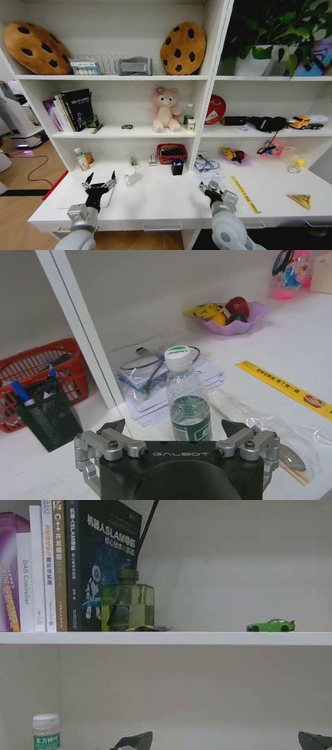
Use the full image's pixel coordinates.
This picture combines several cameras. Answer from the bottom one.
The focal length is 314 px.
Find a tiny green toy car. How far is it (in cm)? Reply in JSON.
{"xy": [269, 625], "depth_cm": 52.8}
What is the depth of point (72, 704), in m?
0.74
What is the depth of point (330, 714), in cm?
67.5
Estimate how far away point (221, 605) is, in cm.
67.9
